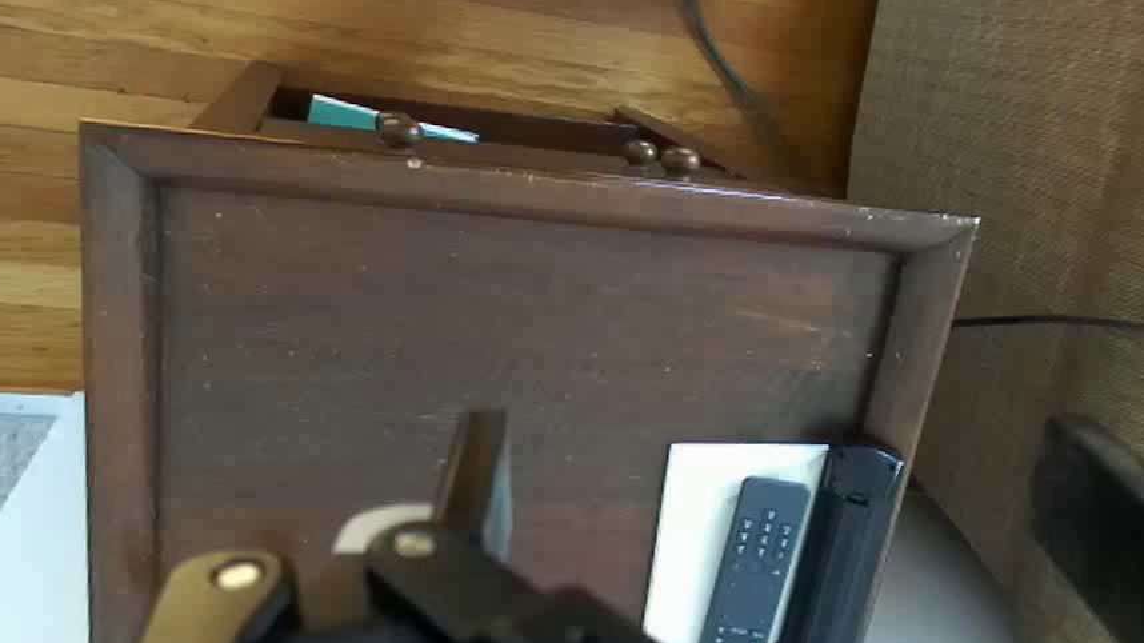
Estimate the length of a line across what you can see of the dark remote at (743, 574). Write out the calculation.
Real size ≈ 4.8 cm
Opposite edges: (717, 567), (788, 586)
Size in the image = sqrt((788 - 717)^2 + (586 - 567)^2) = 73 px
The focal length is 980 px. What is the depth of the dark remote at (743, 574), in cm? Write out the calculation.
Depth = focal length * real size / size in the image = 980 * 4.8 / 73 = 64.4 cm
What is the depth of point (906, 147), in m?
1.13
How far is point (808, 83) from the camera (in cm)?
128.0
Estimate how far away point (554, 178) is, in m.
0.53
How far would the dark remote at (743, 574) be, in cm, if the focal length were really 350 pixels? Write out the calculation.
Depth = focal length * real size / size in the image = 350 * 4.8 / 73 = 23.0 cm
